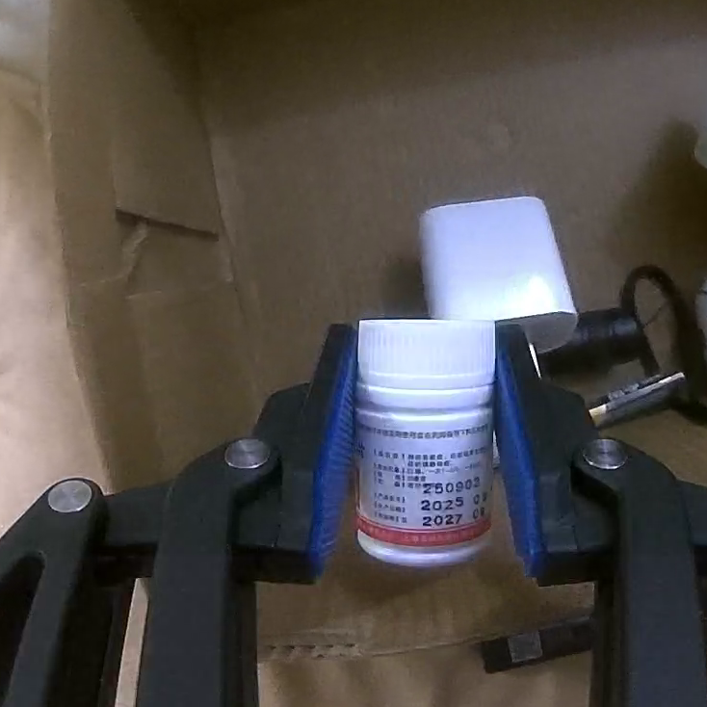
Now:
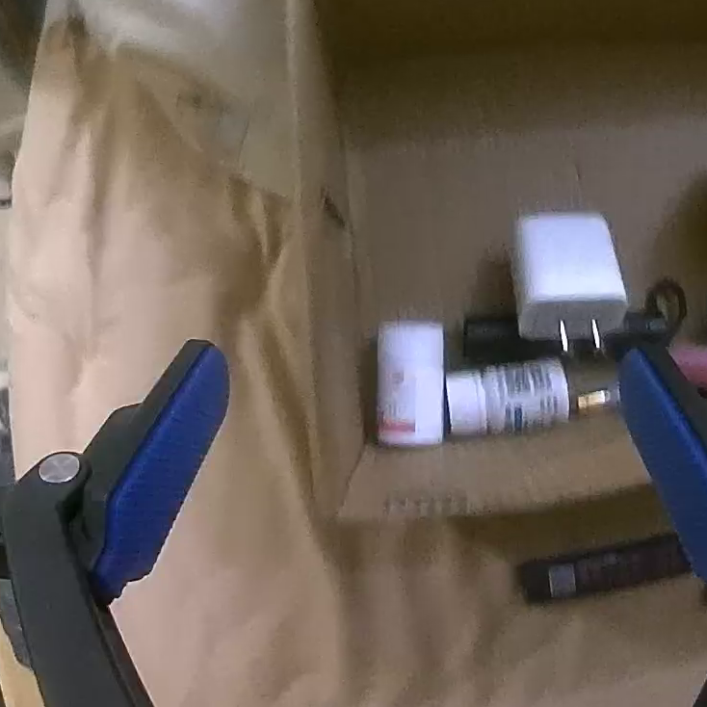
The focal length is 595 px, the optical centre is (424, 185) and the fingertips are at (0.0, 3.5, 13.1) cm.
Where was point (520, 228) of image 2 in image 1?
[427, 224]
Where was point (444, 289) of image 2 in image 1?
[344, 304]
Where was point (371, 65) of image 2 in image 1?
[238, 20]
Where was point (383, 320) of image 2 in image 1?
[276, 350]
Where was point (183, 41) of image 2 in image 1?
[15, 35]
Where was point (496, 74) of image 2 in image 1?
[396, 16]
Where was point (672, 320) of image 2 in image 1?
[649, 317]
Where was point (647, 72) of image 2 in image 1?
out of view
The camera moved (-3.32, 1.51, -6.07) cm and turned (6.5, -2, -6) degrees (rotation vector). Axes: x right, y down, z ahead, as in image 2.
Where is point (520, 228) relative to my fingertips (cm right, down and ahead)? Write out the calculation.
Same point in image 1: (427, 224)
Lens distortion: small
With the camera's turn undone = (427, 224) rotated by (-6.5, 2, 6) degrees = (440, 294)
Shift in x = 440 - 520 = -80 px
Pixels from centre = 440 - 424 = 16 px
Depth = (focal length * move right - pixels from centre * move ahead) / shift = (595 * (-3.32) - 16 * (-6.07)) / (-80) = (-1975.4 - (-97.12)) / (-80) = -1878.28 / (-80) = 23.5 cm
Right of the camera = (x - centre x) * depth / focal length = (520 - 424) * 23.5 / 595 = 3.8 cm
Down from the camera = (y - centre y) * depth / focal length = (228 - 185) * 23.5 / 595 = 1.7 cm
Offset = (right, down, depth) - fingertips = (3.8, 1.7, 23.5) - (0.0, 3.5, 13.1) = (3.8, -1.8, 10.4) cm
Between the fingers? no
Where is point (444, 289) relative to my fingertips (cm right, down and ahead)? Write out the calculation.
Same point in image 1: (344, 304)
Lens distortion: small
With the camera's turn undone = (344, 304) rotated by (-6.5, 2, 6) degrees = (347, 367)
Shift in x = 347 - 444 = -97 px
Pixels from centre = 347 - 424 = -77 px
Depth = (focal length * move right - pixels from centre * move ahead) / shift = (595 * (-3.32) - (-77) * (-6.07)) / (-97) = (-1975.4 - 467.39) / (-97) = -2442.79 / (-97) = 25.2 cm
Right of the camera = (x - centre x) * depth / focal length = (444 - 424) * 25.2 / 595 = 0.8 cm
Down from the camera = (y - centre y) * depth / focal length = (289 - 185) * 25.2 / 595 = 4.4 cm
Offset = (right, down, depth) - fingertips = (0.8, 4.4, 25.2) - (0.0, 3.5, 13.1) = (0.8, 0.9, 12.1) cm
Between the fingers? no
